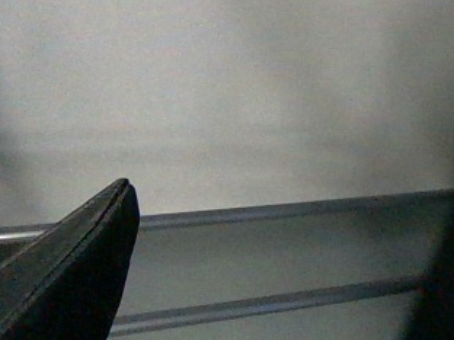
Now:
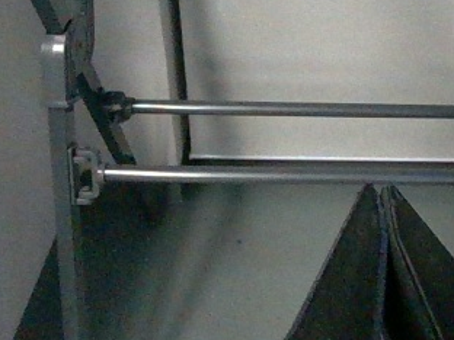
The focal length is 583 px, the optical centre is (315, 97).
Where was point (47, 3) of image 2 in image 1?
out of view
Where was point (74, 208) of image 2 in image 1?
out of view
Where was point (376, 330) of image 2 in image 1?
on the gripper
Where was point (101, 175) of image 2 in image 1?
out of view
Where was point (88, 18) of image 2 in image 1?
out of view
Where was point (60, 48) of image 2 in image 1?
out of view
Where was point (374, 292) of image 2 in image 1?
on the gripper
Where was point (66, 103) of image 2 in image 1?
out of view
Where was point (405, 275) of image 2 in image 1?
on the gripper
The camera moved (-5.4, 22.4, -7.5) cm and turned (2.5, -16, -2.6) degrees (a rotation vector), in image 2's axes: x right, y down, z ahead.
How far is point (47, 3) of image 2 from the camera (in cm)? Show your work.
Same point in image 1: out of view, so can't triangulate
Estimated depth ≈ 78.6 cm
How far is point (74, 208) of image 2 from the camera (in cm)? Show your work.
Same point in image 1: out of view, so can't triangulate
Estimated depth ≈ 89.7 cm
